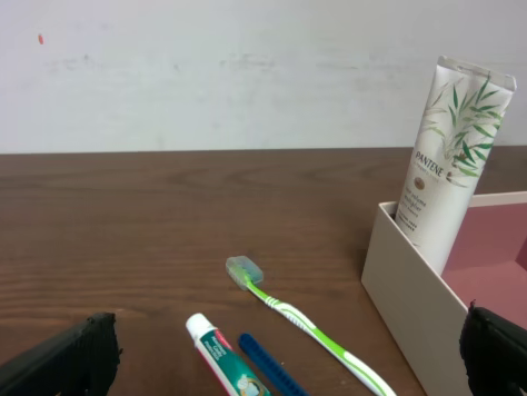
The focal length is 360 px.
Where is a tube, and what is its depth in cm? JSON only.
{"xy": [471, 90], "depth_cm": 22.8}
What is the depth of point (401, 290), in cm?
27.8
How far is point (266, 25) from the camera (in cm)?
52.7
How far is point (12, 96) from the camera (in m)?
0.519
